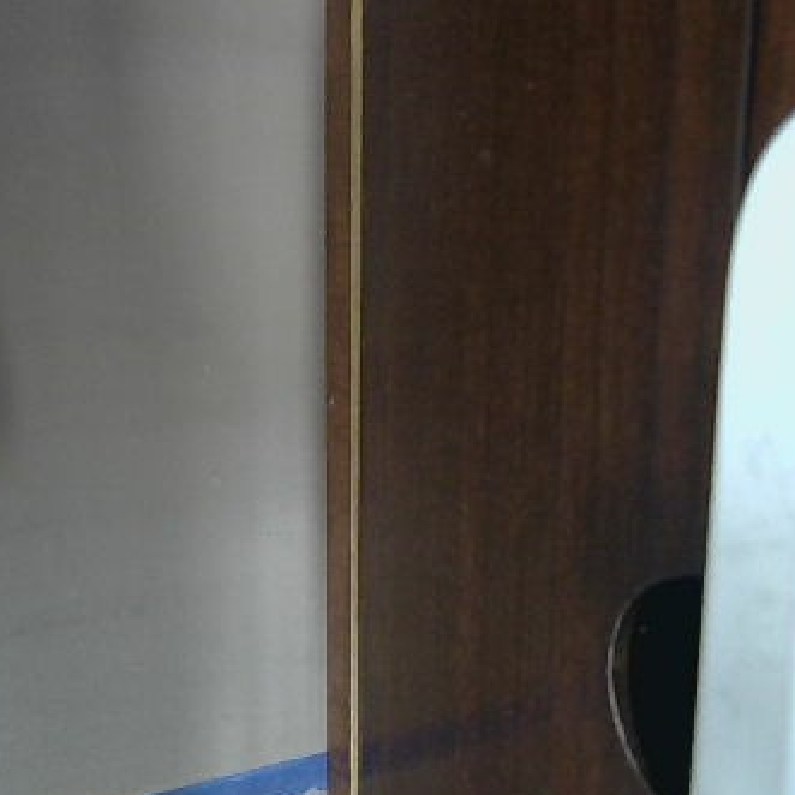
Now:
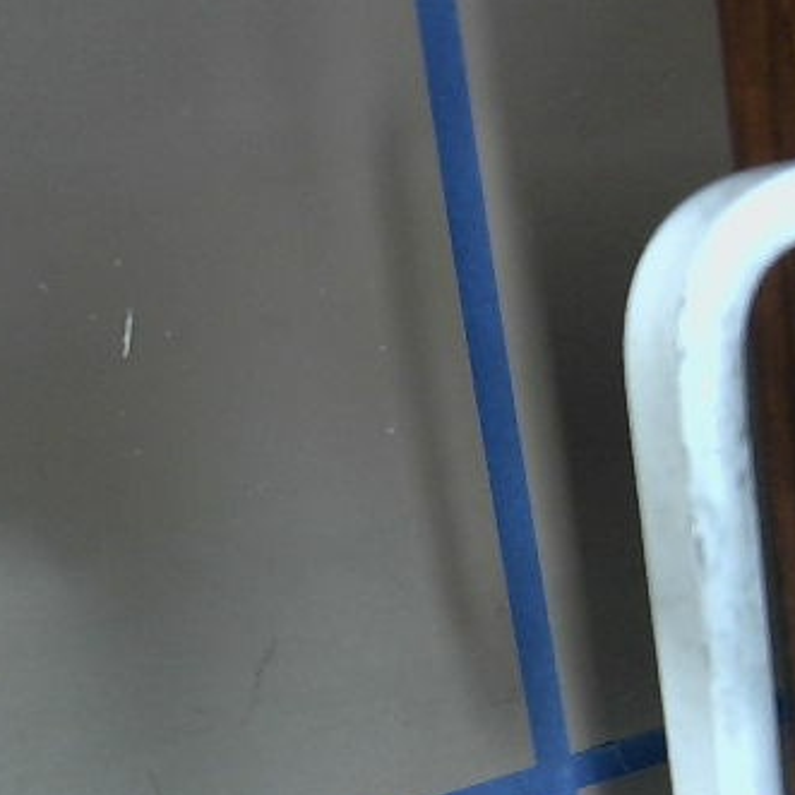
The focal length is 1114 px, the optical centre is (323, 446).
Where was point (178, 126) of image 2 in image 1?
out of view
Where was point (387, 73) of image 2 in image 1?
out of view
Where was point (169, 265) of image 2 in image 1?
out of view
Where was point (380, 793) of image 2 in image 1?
out of view
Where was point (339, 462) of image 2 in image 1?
out of view
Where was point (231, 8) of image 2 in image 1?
out of view
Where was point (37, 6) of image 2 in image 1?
out of view
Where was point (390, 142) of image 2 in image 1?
out of view
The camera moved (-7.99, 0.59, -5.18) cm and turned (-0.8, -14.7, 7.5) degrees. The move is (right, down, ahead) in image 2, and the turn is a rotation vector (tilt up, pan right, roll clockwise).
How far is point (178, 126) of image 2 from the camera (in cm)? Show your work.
Match in image 1: out of view, so can't triangulate
Depth ≈ 24.2 cm
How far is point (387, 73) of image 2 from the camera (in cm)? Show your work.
Match in image 1: out of view, so can't triangulate
Depth ≈ 25.2 cm
